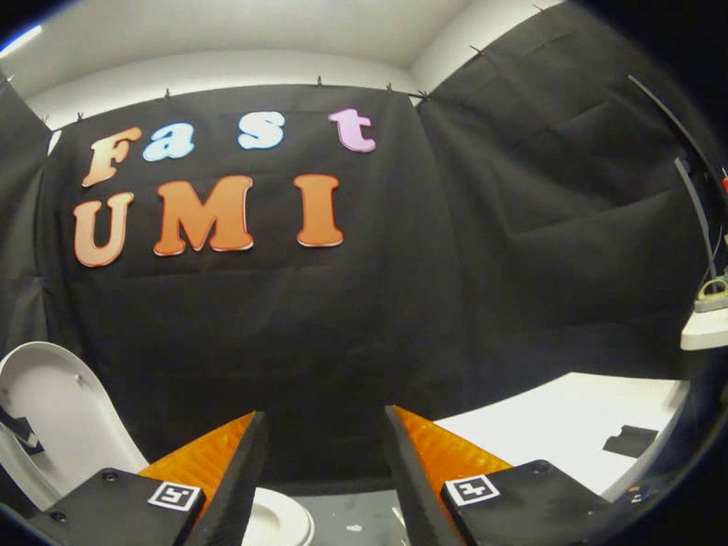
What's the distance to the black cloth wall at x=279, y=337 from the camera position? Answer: Approx. 111cm.
